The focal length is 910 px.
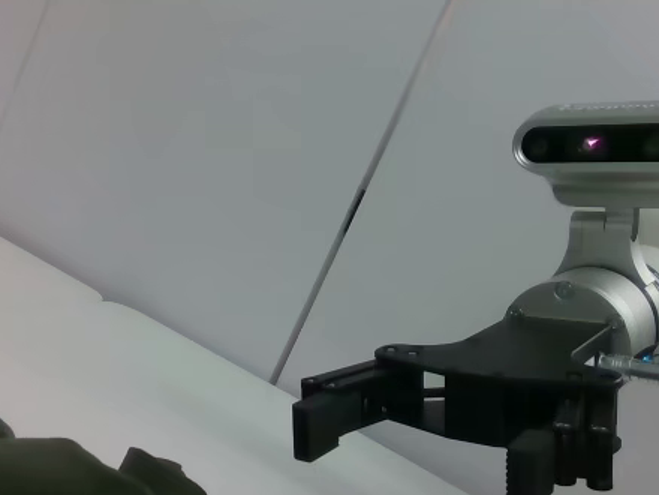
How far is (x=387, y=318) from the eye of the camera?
861 millimetres

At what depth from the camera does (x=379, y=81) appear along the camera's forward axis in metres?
0.860

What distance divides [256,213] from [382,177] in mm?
130

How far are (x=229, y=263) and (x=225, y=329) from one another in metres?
0.066

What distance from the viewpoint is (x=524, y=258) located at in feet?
2.714

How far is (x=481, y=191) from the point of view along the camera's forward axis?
83.7 centimetres

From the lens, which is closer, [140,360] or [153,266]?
[140,360]

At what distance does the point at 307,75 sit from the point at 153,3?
0.181 meters

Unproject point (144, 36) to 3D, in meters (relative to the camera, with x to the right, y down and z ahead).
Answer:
(-0.187, -0.213, 0.925)

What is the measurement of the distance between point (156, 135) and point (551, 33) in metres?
0.390

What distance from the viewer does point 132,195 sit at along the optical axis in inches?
36.57

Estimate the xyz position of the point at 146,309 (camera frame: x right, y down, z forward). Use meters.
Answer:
(-0.187, 0.063, 0.920)

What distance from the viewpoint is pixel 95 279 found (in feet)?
3.070

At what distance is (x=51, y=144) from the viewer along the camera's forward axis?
3.126 feet

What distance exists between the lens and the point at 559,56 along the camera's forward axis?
824mm

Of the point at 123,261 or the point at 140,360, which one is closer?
the point at 140,360

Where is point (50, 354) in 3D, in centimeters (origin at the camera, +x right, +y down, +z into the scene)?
(-20.8, 8.0, 67.0)

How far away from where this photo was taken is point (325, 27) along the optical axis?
875 millimetres

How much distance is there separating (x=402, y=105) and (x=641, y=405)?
1.124 feet

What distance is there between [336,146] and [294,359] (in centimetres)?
21.0

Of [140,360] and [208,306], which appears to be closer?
[140,360]
